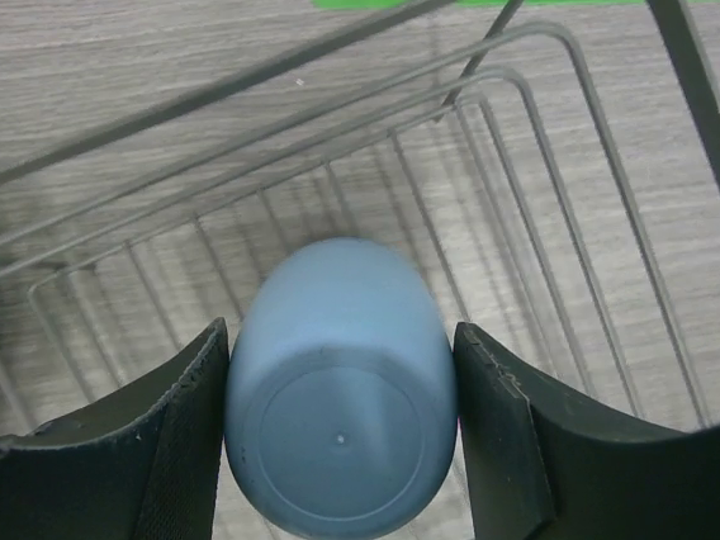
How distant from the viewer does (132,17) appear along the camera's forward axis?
0.218 meters

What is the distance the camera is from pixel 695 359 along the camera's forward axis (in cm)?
24.9

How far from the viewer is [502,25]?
146 mm

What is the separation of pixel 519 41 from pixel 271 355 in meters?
0.196

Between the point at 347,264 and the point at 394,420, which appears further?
the point at 347,264

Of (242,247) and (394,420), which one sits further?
(242,247)

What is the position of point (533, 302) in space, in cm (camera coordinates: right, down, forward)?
(8.4, 1.6, 24.0)

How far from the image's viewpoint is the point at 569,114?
0.762 feet

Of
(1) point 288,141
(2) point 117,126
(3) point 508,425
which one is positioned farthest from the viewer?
(1) point 288,141

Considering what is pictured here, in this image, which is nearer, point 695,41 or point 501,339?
point 695,41

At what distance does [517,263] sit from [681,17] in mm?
124

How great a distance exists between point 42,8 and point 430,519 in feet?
0.984

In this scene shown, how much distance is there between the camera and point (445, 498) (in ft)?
0.822

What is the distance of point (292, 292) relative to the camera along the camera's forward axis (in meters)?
0.123

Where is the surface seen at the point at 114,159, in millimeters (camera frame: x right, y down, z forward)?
(-111, -50, 224)

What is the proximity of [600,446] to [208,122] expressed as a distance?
211 millimetres

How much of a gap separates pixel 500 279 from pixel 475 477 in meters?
0.135

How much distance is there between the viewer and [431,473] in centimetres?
11.0

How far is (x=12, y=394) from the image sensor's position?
0.231 meters

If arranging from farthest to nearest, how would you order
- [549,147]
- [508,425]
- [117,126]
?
[549,147], [117,126], [508,425]

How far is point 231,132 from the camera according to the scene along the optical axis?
0.226m

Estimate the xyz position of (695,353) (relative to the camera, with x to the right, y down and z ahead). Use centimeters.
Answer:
(17.0, 4.2, 24.9)

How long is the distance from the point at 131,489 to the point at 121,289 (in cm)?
17.9
